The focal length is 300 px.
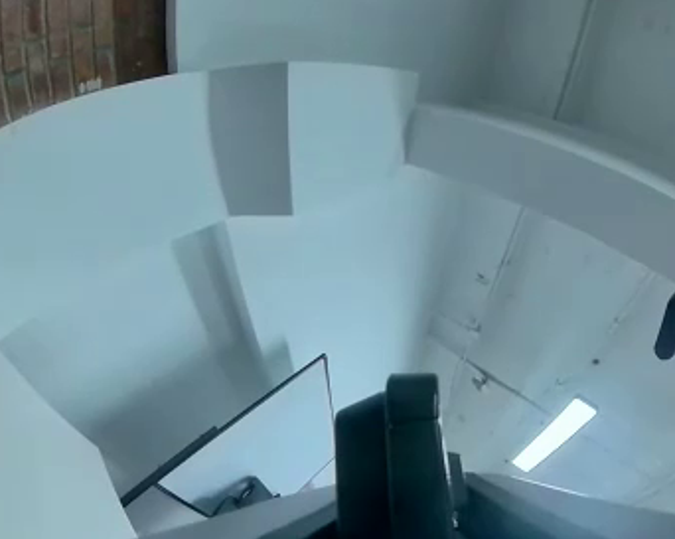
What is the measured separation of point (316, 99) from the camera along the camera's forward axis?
0.380m

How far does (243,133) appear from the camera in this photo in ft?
1.192

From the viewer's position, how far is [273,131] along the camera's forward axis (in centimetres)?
37.8

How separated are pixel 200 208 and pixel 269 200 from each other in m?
0.088

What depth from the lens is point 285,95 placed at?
36.3 centimetres

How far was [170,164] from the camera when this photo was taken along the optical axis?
0.342 meters

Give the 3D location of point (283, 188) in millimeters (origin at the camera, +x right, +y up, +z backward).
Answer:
(-74, 109, -417)

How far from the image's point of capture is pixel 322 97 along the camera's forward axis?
0.381 meters

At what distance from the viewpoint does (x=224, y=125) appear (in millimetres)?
350

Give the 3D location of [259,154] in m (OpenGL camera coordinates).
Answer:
(-0.099, 0.143, -0.383)

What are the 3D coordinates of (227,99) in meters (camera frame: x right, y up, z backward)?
(-0.130, 0.195, -0.339)

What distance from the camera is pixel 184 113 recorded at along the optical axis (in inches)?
12.80

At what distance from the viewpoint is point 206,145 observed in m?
0.351
